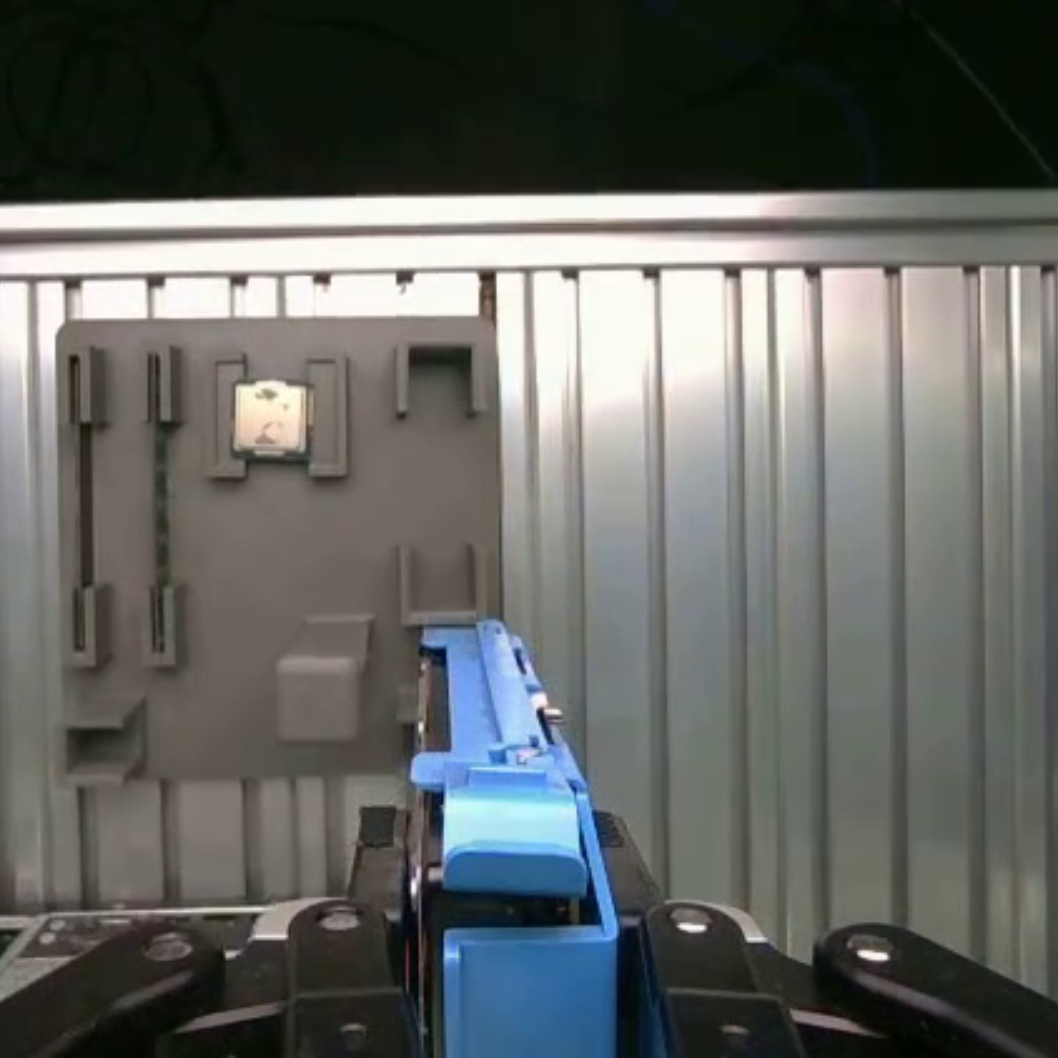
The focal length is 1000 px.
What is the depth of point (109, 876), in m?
0.47
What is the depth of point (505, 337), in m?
0.48
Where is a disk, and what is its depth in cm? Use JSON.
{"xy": [485, 720], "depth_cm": 18.1}
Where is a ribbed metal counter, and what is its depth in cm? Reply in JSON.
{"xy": [888, 610], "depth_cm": 48.4}
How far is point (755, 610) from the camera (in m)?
0.48
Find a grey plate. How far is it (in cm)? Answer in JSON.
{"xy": [274, 545], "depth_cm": 46.7}
